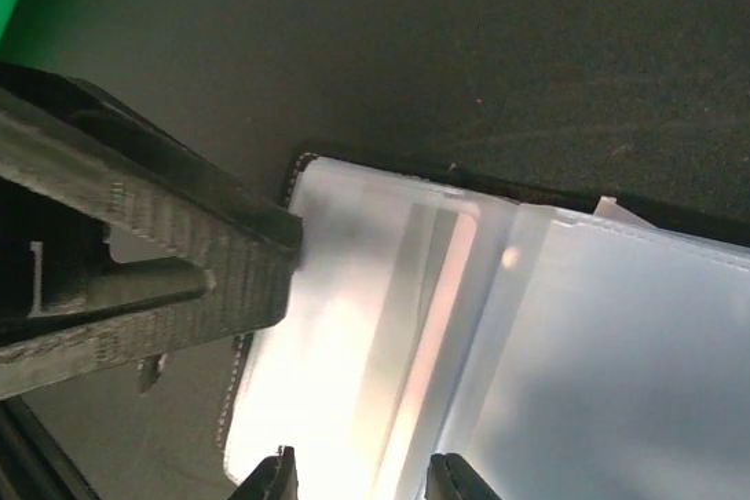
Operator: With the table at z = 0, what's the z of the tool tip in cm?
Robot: Around 4.4 cm
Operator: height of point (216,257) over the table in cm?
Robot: Around 5.7 cm
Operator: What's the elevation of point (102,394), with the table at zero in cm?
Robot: Around 0.0 cm
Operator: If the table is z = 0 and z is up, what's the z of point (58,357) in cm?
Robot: Around 7.5 cm
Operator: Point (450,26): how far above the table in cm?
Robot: Around 0.0 cm
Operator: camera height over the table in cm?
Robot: Around 12.5 cm
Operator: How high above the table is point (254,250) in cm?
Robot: Around 5.2 cm
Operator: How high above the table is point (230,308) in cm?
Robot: Around 5.3 cm
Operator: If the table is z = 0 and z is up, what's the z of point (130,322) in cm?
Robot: Around 6.6 cm
